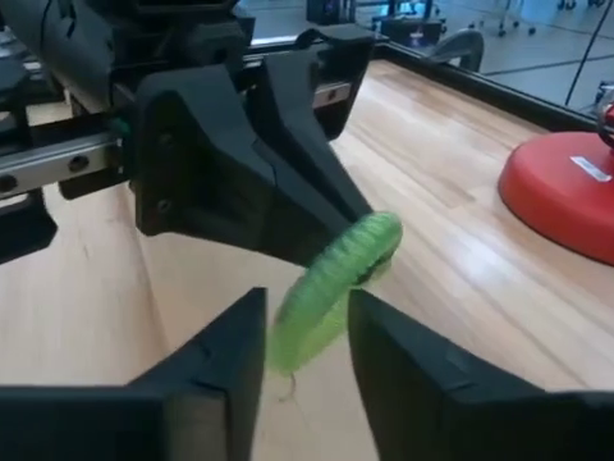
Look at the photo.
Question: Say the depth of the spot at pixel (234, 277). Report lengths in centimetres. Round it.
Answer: 23cm

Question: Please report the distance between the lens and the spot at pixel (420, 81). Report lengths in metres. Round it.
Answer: 0.53m

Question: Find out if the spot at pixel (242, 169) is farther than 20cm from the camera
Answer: No

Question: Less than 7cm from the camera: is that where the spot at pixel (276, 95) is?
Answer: No

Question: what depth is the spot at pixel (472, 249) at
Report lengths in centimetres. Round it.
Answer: 26cm

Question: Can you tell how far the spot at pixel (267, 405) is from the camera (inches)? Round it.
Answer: 7in

